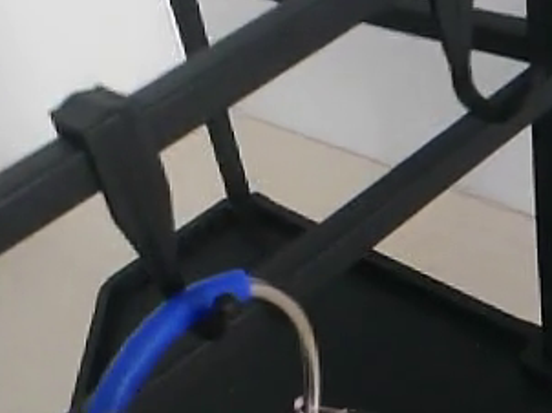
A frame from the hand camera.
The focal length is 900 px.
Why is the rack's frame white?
It isn't; the frame is black.

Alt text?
A curved object with a blue section and a bare metal end is by a hook on a black rack.

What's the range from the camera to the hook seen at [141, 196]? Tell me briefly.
I'd say 188 mm.

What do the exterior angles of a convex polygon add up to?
Taking one at each vertex, they always add up to 360 degrees.

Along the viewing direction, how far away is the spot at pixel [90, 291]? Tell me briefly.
Estimated at 797 mm.

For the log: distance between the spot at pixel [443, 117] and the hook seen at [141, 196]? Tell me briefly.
roughly 611 mm

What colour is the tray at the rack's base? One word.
Black

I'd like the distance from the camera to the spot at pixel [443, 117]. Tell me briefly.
Its depth is about 770 mm.

